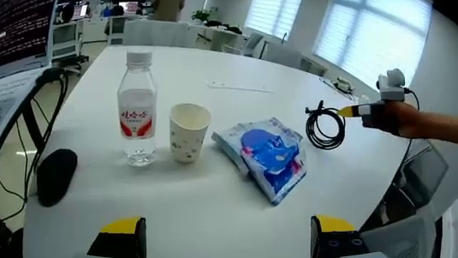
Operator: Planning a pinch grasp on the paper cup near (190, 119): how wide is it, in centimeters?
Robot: 5.1 cm wide.
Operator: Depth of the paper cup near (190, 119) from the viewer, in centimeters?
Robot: Somewhere near 28.9 cm.
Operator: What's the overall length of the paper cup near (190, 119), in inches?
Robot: Somewhere around 3.7 in.
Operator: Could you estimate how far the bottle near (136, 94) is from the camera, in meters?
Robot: Roughly 0.189 m from the viewpoint.
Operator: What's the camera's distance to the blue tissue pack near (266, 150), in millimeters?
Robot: Approximately 347 mm.
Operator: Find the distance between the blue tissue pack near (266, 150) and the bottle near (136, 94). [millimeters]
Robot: They're about 251 mm apart.
